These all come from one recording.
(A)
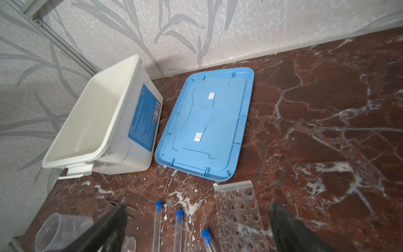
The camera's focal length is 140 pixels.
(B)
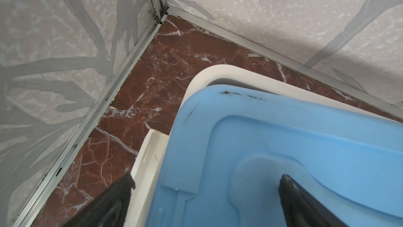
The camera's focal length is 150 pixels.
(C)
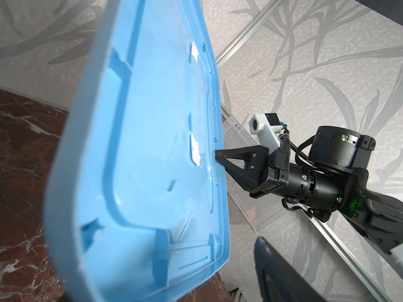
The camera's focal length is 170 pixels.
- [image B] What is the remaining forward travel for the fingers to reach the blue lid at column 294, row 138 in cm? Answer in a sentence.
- The approach-axis offset between the TCP and the blue lid at column 294, row 138 is 2 cm.
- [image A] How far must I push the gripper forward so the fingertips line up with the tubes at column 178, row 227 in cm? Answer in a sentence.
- Along the tool axis, the tubes at column 178, row 227 sits beyond the tool tip by 13 cm.
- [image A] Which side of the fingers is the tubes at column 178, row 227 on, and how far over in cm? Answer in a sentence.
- The side offset from the fingertips to the tubes at column 178, row 227 works out to 4 cm to the left.
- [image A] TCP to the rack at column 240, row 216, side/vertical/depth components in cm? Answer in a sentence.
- The fingertips will meet the rack at column 240, row 216 after a gripper-frame move of 9 cm to the right, 18 cm down and 11 cm forward.
